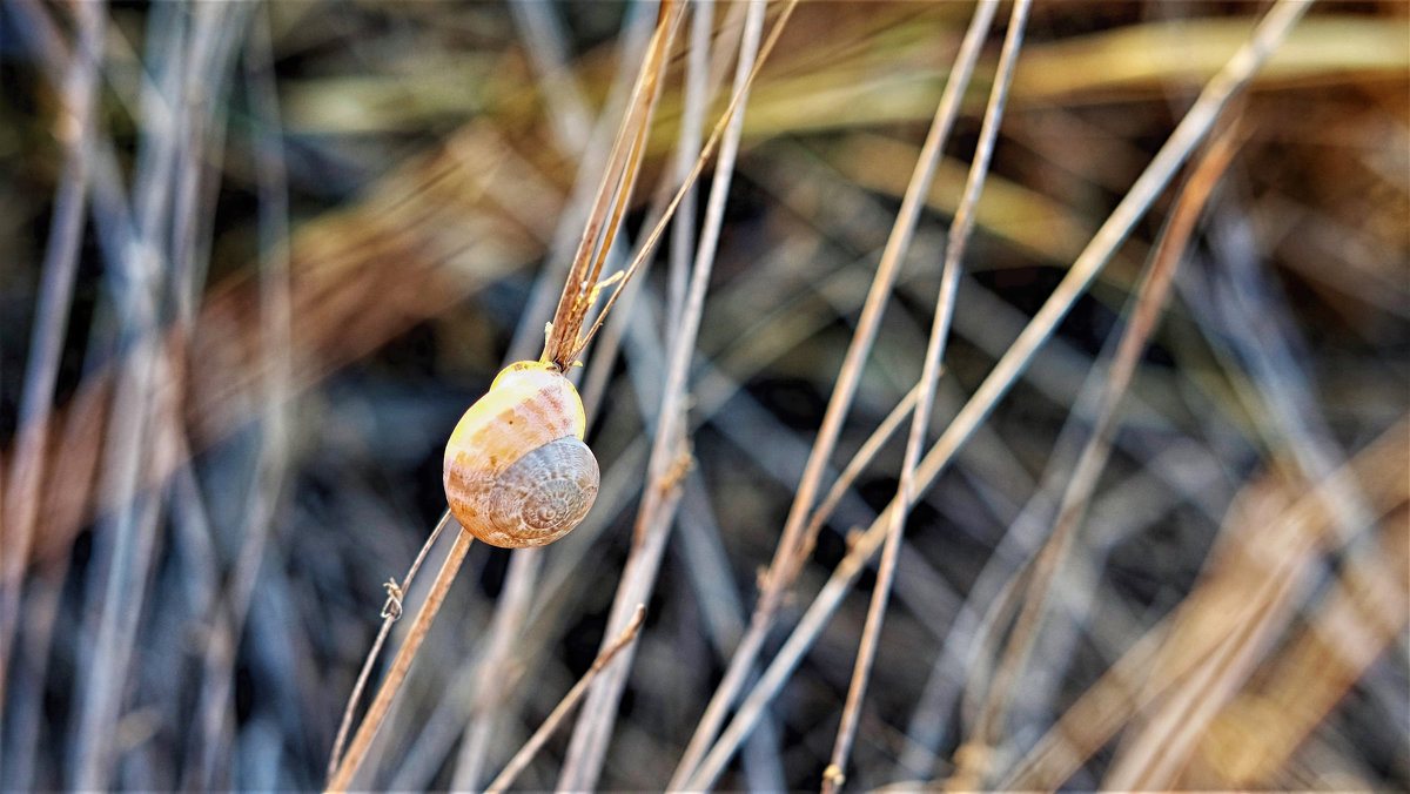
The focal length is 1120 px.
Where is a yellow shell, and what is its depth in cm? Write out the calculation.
Pixel: (522, 461)
Edges: (507, 546), (538, 363)
Size in pixels = √((538 - 507)² + (546 - 363)²) = 186 px
True size ≈ 1.5 cm
Depth = focal length × true size / size in pixels = 1120 × 1.5 / 186 = 9.0 cm
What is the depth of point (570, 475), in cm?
9.1
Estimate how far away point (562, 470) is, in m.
0.091
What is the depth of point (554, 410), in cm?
9.2
